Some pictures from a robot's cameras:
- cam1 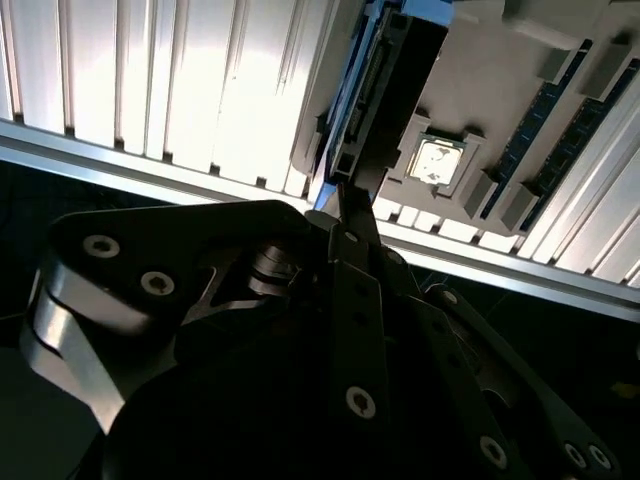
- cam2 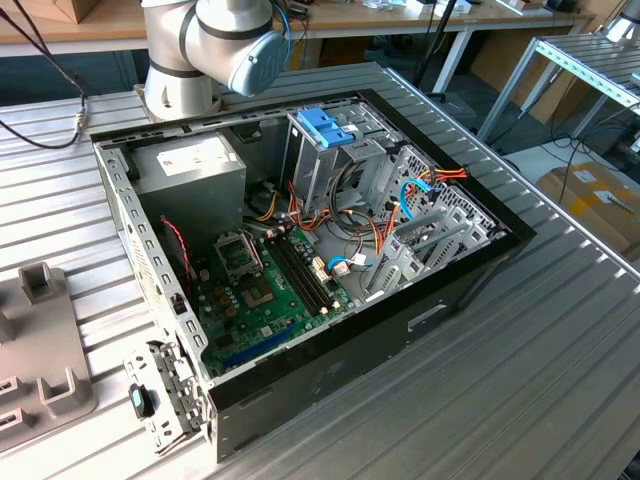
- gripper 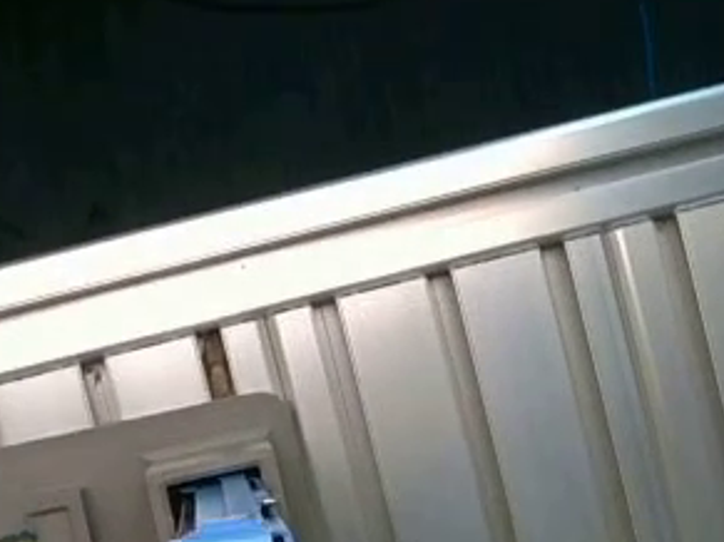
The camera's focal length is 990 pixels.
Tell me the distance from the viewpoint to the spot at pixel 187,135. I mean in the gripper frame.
117.0 cm
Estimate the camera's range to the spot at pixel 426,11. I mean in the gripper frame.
122.9 cm
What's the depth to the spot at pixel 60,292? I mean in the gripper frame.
32.0 cm
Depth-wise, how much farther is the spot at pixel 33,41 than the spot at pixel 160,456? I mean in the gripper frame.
84.3 cm
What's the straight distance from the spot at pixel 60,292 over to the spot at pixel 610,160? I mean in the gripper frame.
19.1 cm
